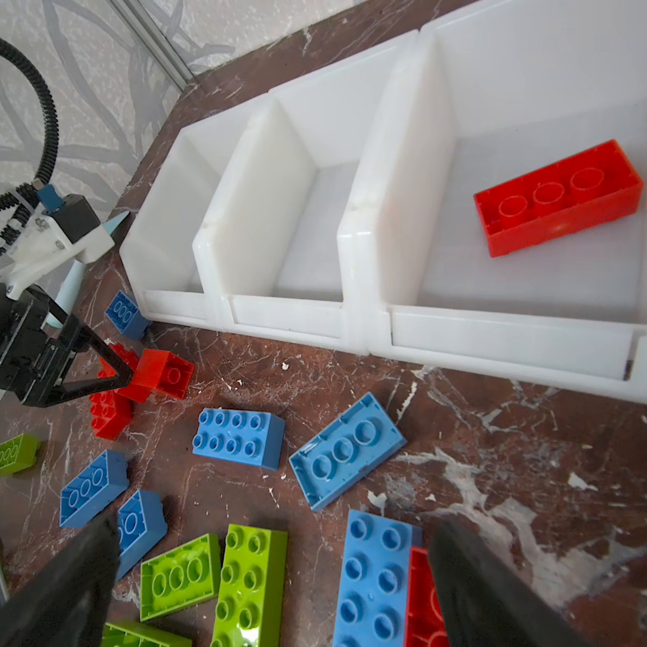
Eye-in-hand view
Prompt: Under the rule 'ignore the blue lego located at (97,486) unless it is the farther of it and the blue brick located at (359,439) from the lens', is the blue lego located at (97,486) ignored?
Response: no

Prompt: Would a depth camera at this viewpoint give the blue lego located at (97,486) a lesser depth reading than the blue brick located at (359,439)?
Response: no

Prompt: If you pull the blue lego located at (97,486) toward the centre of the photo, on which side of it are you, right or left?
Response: right

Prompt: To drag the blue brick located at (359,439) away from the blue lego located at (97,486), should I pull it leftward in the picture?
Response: no

